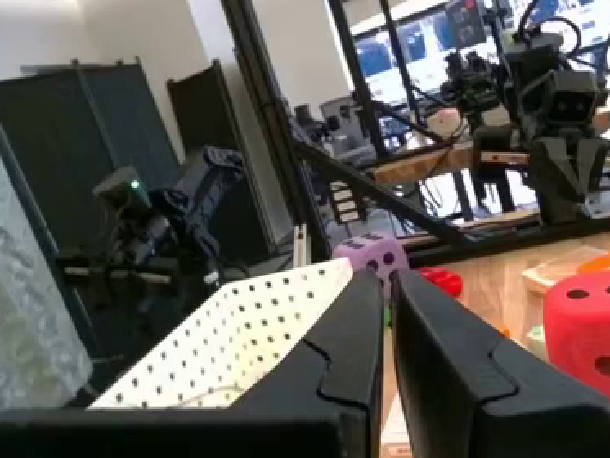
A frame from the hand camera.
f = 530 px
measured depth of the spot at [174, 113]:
4.3 meters.
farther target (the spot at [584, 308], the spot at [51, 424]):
The spot at [584, 308].
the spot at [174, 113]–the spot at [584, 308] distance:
4.2 meters.
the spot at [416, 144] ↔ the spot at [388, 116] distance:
0.2 meters.
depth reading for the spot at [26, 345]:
2.4 meters.
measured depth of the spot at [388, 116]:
2.1 meters.
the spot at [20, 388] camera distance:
2.3 meters.
